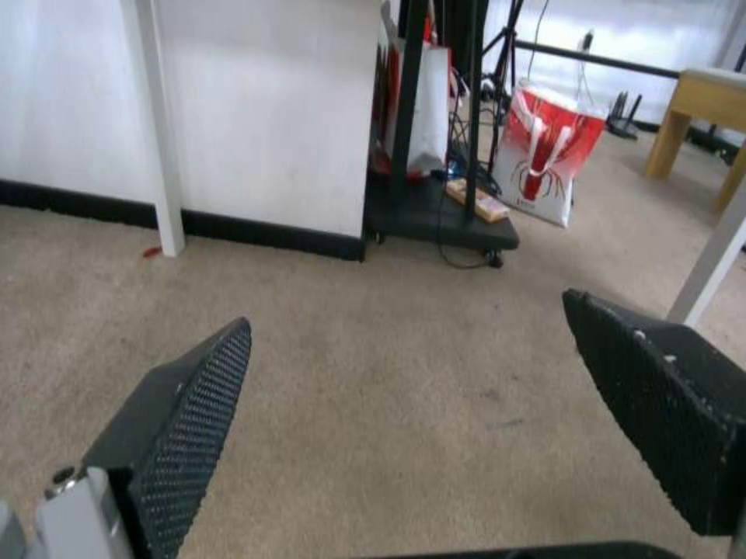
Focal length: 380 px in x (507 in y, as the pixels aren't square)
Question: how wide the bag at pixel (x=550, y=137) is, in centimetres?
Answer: 26.1cm

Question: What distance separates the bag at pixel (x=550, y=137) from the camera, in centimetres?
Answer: 120.9cm

